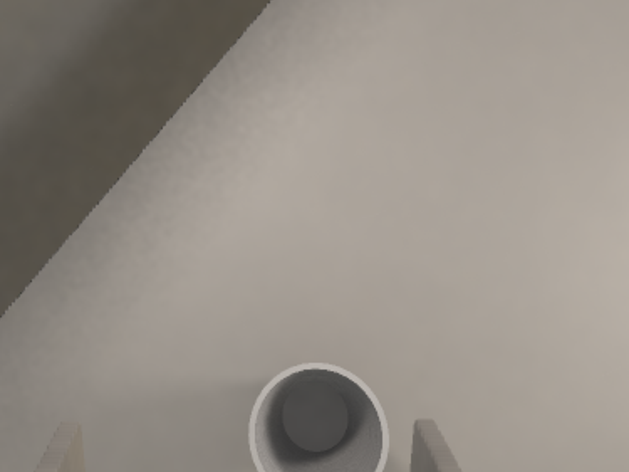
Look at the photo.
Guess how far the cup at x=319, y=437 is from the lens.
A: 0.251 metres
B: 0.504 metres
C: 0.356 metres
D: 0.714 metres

C: 0.356 metres

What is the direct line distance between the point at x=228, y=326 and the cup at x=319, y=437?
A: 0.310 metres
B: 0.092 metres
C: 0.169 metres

B: 0.092 metres

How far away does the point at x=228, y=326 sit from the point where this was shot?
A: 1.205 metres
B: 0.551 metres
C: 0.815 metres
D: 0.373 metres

D: 0.373 metres

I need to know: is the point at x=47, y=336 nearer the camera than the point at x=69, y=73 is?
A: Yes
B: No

A: Yes

